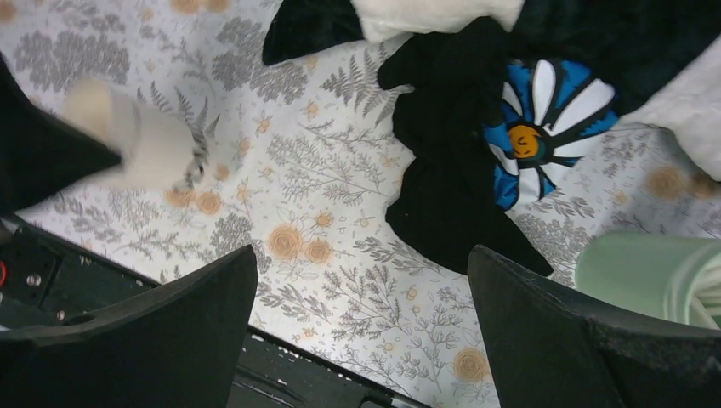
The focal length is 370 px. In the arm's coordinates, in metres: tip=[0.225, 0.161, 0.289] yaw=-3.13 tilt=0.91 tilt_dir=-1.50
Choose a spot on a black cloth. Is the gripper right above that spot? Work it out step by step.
Black cloth: at (444, 216)
Where the gripper would land: (382, 231)
Error right in the picture ≈ 0.066 m
Error up in the picture ≈ 0.017 m
Picture right, in the arm's axes = (cos(yaw), sin(yaw)) = (cos(-3.13), sin(-3.13)) = (-1.000, -0.012)
Picture up, in the arm's axes = (-sin(yaw), cos(yaw)) = (0.012, -1.000)
Move = error right × picture right + error up × picture up = 0.066 × (-1.000, -0.012) + 0.017 × (0.012, -1.000) = (-0.066, -0.018) m
Target = tip + move = (0.225, 0.161) + (-0.066, -0.018) = (0.159, 0.143) m
Length of the move = √((-0.066)² + (-0.018)²) = 0.068 m
Lined up (within 0.02 m)? 0.068 ≥ 0.02, so no
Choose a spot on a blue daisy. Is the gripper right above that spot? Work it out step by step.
Blue daisy: at (559, 114)
Where the gripper would land: (382, 231)
Error right in the picture ≈ 0.166 m
Error up in the picture ≈ 0.110 m
Picture right, in the arm's axes = (cos(yaw), sin(yaw)) = (cos(-3.13), sin(-3.13)) = (-1.000, -0.012)
Picture up, in the arm's axes = (-sin(yaw), cos(yaw)) = (0.012, -1.000)
Move = error right × picture right + error up × picture up = 0.166 × (-1.000, -0.012) + 0.110 × (0.012, -1.000) = (-0.165, -0.112) m
Target = tip + move = (0.225, 0.161) + (-0.165, -0.112) = (0.060, 0.049) m
Length of the move = √((-0.165)² + (-0.112)²) = 0.199 m
Lined up (within 0.02 m)? 0.199 ≥ 0.02, so no
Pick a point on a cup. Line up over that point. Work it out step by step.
Cup: at (166, 150)
Where the gripper would land: (382, 231)
Error right in the picture ≈ -0.178 m
Error up in the picture ≈ 0.072 m
Picture right, in the arm's axes = (cos(yaw), sin(yaw)) = (cos(-3.13), sin(-3.13)) = (-1.000, -0.012)
Picture up, in the arm's axes = (-sin(yaw), cos(yaw)) = (0.012, -1.000)
Move = error right × picture right + error up × picture up = -0.178 × (-1.000, -0.012) + 0.072 × (0.012, -1.000) = (0.179, -0.070) m
Target = tip + move = (0.225, 0.161) + (0.179, -0.070) = (0.404, 0.091) m
Length of the move = √(0.179² + (-0.070)²) = 0.192 m
Lined up before moving (within 0.02 m)? 0.192 ≥ 0.02, so no
